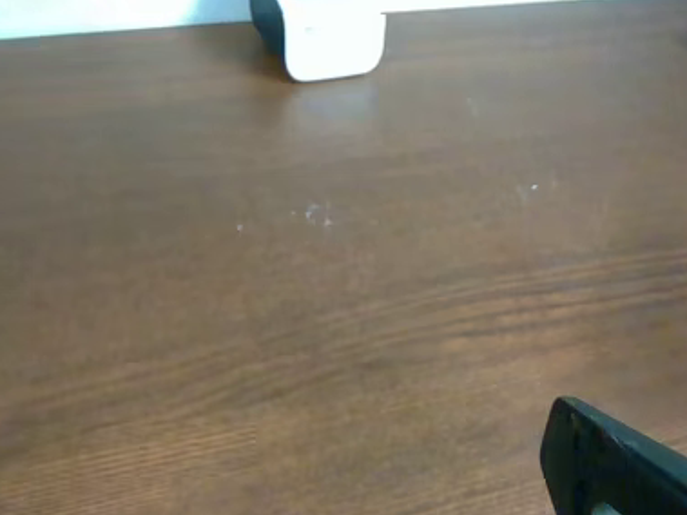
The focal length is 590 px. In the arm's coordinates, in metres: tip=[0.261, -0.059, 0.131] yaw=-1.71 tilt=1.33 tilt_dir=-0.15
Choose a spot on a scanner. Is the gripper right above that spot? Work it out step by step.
Scanner: pixel (314, 4)
Going straight down, the gripper lands: below the picture
Gap right in the picture ≈ 0.047 m
Gap up in the picture ≈ 0.417 m
Picture right, in the arm's axes = (cos(yaw), sin(yaw)) = (cos(-1.71), sin(-1.71)) = (-0.139, -0.990)
Picture up, in the arm's axes = (-sin(yaw), cos(yaw)) = (0.990, -0.139)
Move = gap right * picture right + gap up * picture up = 0.047 * (-0.139, -0.990) + 0.417 * (0.990, -0.139) = (0.406, -0.104) m
Goal = tip + move = (0.261, -0.059) + (0.406, -0.104) = (0.667, -0.163) m
Distance to move = sqrt(0.406^2 + (-0.104)^2) = 0.419 m
Lined up (within 0.02 m)? 0.419 >= 0.02, so no
